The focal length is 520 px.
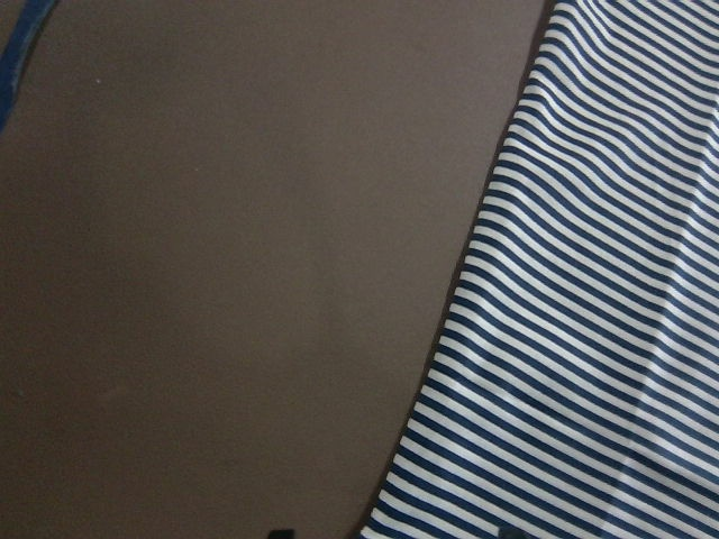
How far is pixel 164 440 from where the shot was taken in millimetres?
171

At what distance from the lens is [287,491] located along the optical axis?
6.92 inches

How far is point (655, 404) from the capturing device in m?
0.20

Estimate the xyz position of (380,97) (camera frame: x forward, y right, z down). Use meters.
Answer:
(0.200, 0.008, -0.067)

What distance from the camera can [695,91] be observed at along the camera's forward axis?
0.23 metres

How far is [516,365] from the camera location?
0.19m

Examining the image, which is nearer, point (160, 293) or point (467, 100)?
point (160, 293)

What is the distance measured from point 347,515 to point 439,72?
0.17 metres

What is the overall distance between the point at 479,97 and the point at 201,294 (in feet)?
0.43

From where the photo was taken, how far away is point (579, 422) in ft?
0.65

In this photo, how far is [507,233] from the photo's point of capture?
0.20 m

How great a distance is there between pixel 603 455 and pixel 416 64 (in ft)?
0.54

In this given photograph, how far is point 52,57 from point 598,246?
0.703 feet

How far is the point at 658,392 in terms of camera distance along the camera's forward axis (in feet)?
0.67

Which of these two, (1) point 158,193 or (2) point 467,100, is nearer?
(1) point 158,193

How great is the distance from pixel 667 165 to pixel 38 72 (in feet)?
0.81

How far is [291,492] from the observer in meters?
0.18

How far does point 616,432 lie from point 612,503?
2.5 centimetres

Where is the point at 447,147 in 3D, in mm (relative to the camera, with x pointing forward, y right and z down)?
(202, 34, -48)

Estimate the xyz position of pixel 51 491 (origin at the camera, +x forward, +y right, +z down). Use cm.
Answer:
(16.4, -9.7, 6.9)
